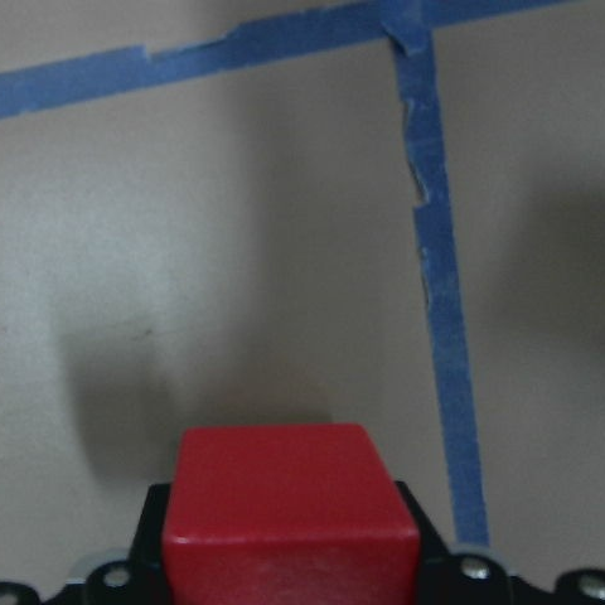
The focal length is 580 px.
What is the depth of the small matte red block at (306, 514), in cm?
11.5
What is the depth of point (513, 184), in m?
0.153
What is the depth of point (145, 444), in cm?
16.3
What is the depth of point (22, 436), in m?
0.160
